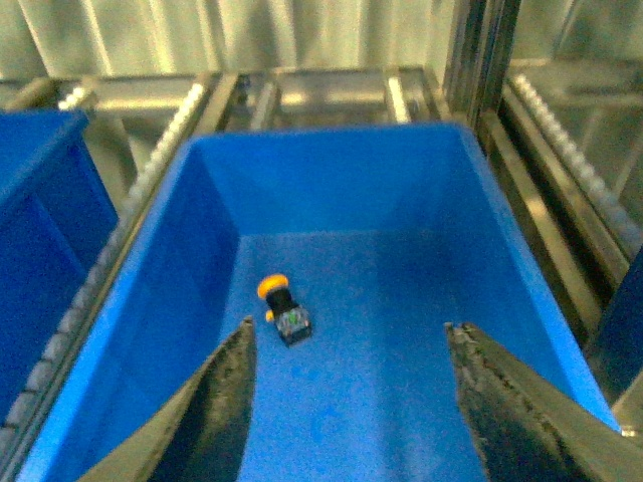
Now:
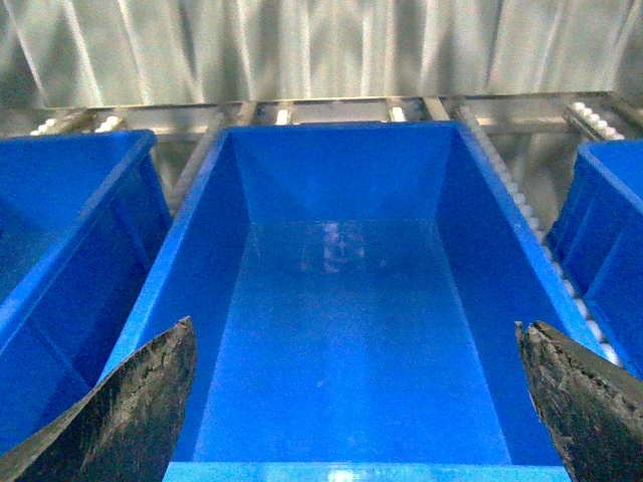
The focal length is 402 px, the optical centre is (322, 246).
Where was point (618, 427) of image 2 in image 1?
on the gripper
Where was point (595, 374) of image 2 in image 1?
on the gripper
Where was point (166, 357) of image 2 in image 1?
on the gripper
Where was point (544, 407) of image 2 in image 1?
on the gripper
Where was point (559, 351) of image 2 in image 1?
on the gripper
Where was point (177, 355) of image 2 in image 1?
on the gripper
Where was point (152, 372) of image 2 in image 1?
on the gripper
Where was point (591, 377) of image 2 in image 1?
on the gripper
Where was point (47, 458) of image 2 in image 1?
on the gripper
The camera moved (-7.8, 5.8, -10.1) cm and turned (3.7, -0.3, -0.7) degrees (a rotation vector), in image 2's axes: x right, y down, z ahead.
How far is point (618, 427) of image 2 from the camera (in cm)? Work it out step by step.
Match in image 1: it moves with the camera, so can't triangulate
Depth ~ 7.1 cm
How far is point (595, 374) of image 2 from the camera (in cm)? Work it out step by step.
Match in image 1: it moves with the camera, so can't triangulate
Depth ~ 7.6 cm
